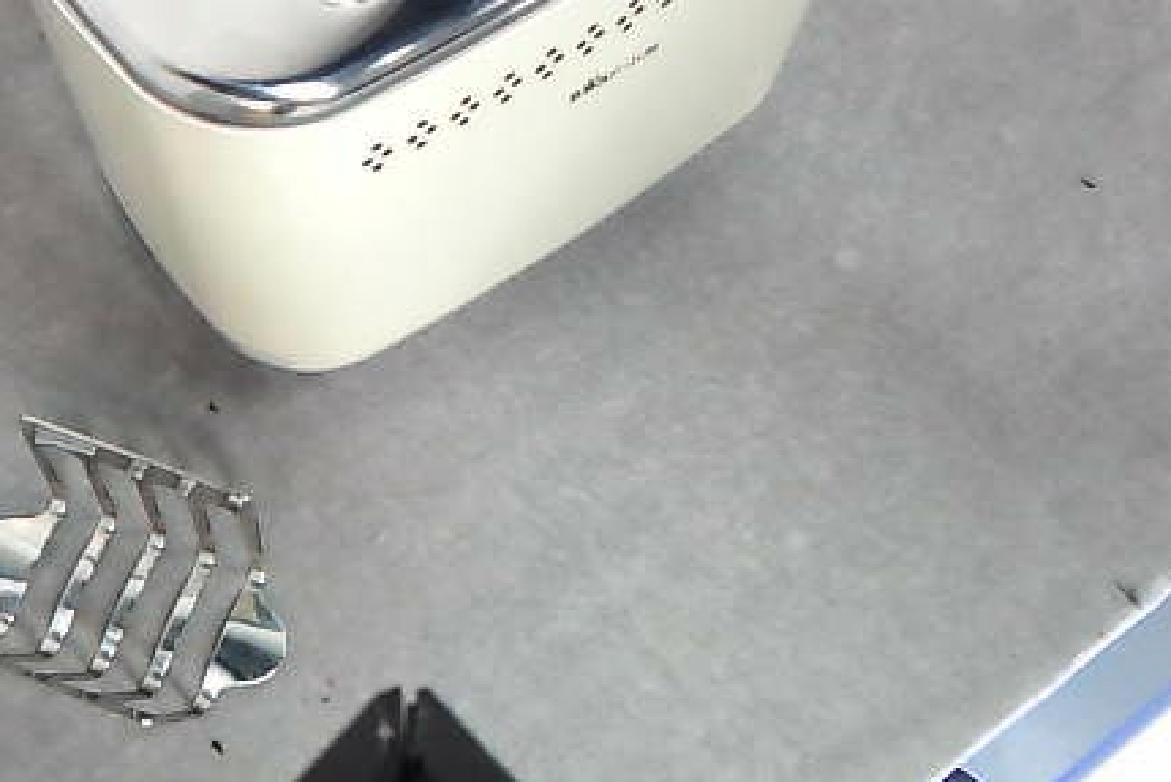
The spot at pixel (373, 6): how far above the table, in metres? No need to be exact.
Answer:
approximately 0.18 metres
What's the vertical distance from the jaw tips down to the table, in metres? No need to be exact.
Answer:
approximately 0.30 metres
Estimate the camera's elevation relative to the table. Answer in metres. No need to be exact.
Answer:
approximately 0.43 metres
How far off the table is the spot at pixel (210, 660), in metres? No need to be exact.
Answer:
approximately 0.00 metres
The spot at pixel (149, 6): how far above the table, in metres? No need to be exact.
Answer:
approximately 0.18 metres
